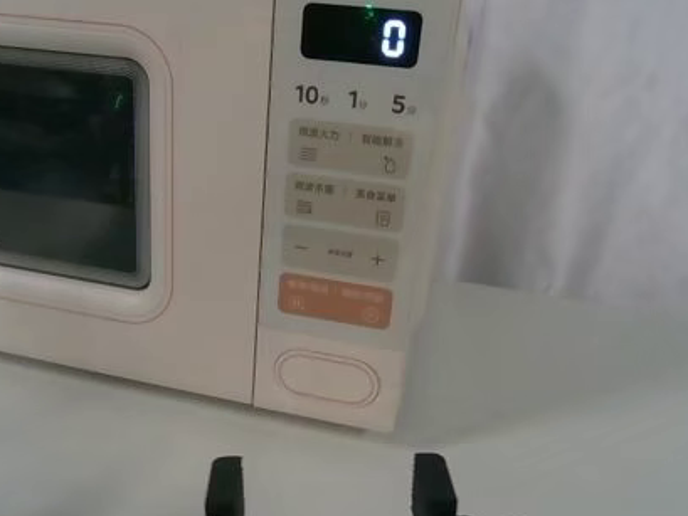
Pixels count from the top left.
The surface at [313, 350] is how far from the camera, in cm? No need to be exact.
Roughly 35 cm.

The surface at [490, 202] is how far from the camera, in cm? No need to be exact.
Roughly 66 cm.

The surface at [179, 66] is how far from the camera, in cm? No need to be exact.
Roughly 31 cm.

